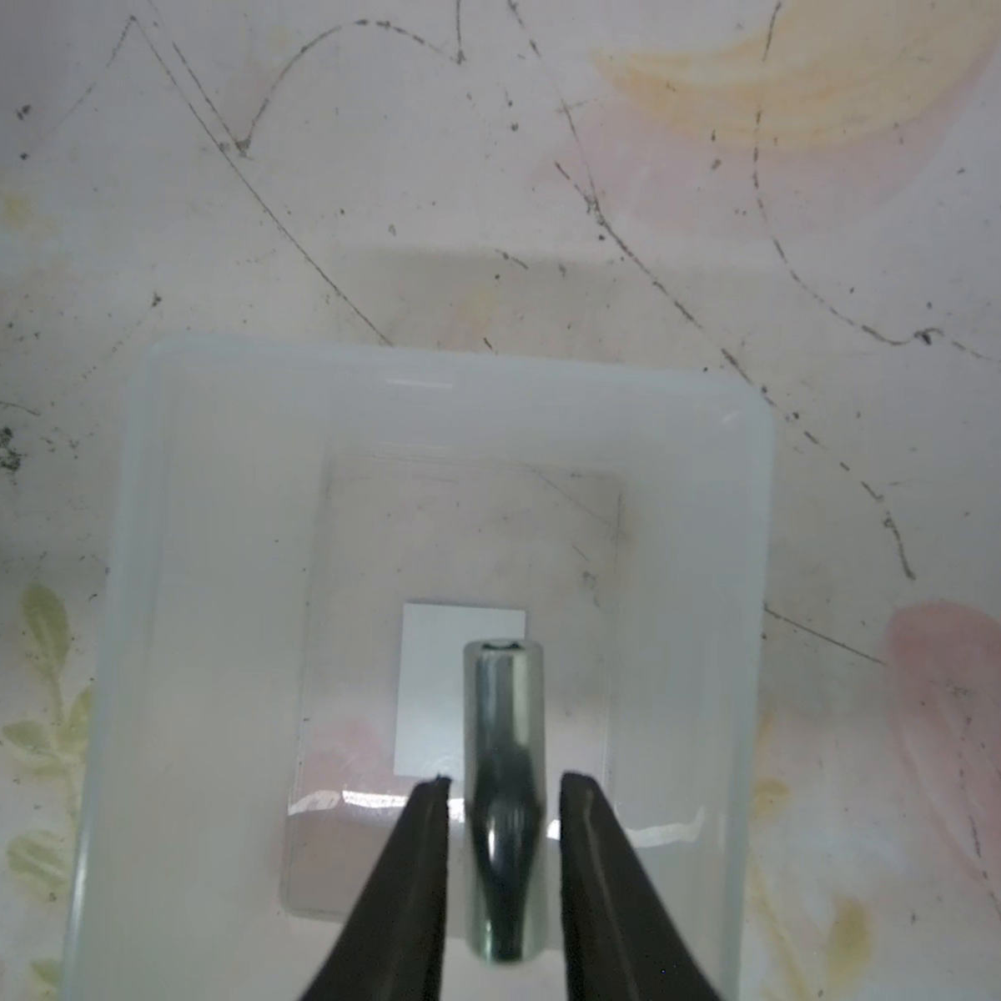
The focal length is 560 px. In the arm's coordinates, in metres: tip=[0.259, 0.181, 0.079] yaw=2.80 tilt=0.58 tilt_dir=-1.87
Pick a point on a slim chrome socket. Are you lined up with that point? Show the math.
Slim chrome socket: at (504, 736)
Where the gripper would land: (501, 809)
Error right in the image ≈ 0.001 m
Error up in the image ≈ 0.014 m
Image right, in the arm's axes = (cos(yaw), sin(yaw)) = (cos(2.80), sin(2.80)) = (-0.942, 0.335)
Image up, in the arm's axes = (-sin(yaw), cos(yaw)) = (-0.335, -0.942)
Move = error right × image right + error up × image up = 0.001 × (-0.942, 0.335) + 0.014 × (-0.335, -0.942) = (-0.006, -0.013) m
Goal = tip + move = (0.259, 0.181) + (-0.006, -0.013) = (0.253, 0.168) m
Length of the move = √((-0.006)² + (-0.013)²) = 0.014 m
Lined up (within 0.02 m)? 0.014 < 0.02, so yes
